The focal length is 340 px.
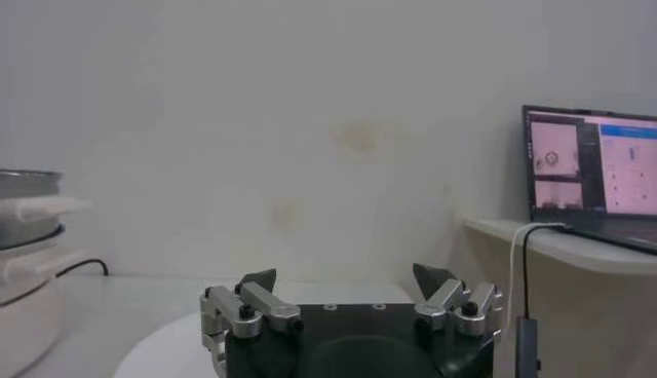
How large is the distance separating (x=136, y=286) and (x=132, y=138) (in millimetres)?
293

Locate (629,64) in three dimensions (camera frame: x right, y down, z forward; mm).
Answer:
(704, -308, 790)

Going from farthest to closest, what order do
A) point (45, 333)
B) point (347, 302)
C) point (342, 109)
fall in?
point (342, 109) → point (347, 302) → point (45, 333)

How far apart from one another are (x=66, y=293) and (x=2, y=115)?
0.374 meters

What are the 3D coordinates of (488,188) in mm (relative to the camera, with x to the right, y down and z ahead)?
(359, -15, 770)

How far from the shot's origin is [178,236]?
0.704 metres

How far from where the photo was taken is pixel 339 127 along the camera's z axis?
721 millimetres

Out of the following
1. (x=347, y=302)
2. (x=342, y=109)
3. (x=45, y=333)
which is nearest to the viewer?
(x=45, y=333)

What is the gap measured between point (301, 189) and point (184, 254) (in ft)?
0.920

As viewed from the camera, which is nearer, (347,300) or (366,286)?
(347,300)

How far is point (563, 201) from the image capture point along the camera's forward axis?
720 mm

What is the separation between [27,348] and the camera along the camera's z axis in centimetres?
37.5

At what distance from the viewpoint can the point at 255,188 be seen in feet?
2.337

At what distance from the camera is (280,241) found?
727 millimetres

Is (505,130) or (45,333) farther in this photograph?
(505,130)

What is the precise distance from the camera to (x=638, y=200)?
29.35 inches

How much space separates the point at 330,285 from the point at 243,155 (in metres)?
0.328

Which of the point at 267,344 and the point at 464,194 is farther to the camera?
the point at 464,194

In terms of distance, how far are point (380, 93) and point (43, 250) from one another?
24.39 inches

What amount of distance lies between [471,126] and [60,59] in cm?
86.0

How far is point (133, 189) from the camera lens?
688 mm

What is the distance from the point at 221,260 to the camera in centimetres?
71.7

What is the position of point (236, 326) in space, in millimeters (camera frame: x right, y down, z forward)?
(-41, 57, 146)
